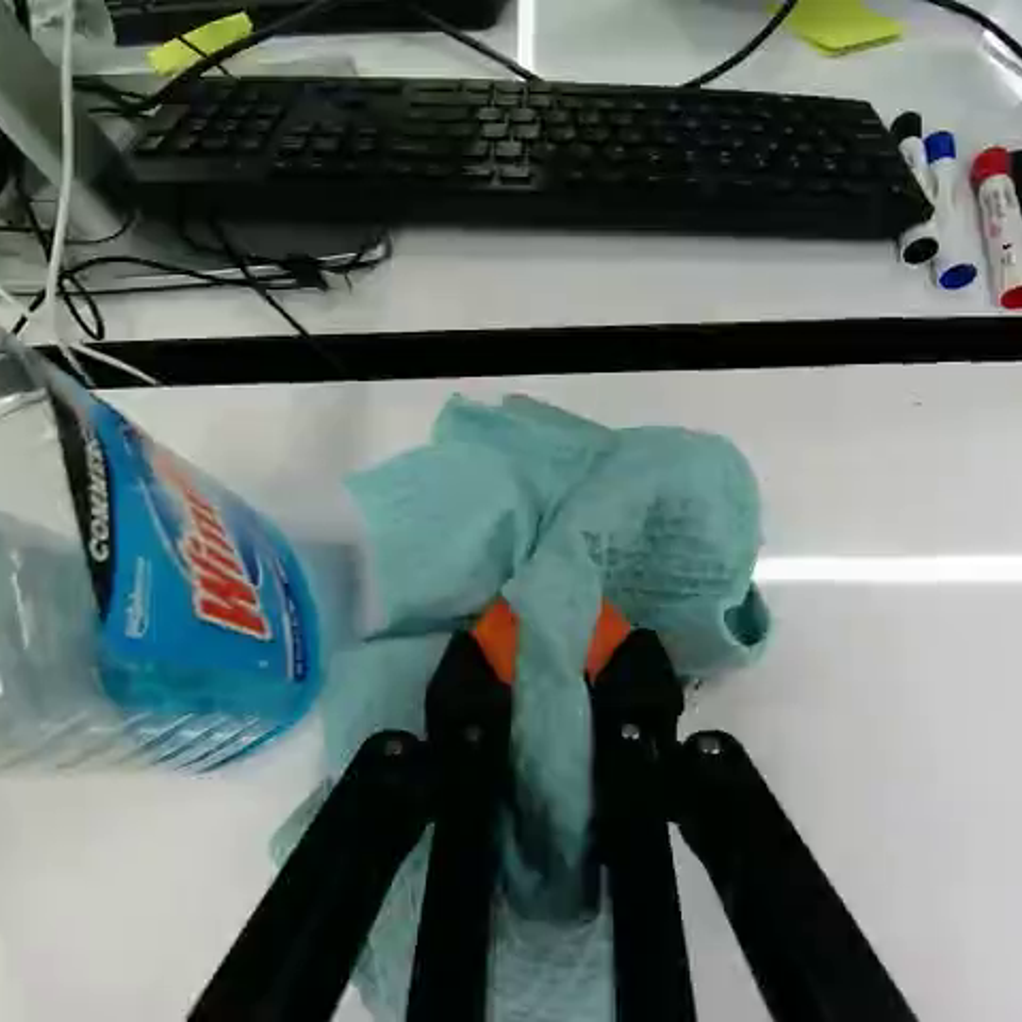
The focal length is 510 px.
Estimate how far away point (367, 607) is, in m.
0.216
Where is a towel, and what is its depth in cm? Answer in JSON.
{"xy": [535, 505], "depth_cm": 15.6}
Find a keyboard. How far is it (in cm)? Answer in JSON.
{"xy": [373, 150], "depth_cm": 27.7}
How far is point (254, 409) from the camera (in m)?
0.256
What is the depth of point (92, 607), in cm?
10.5
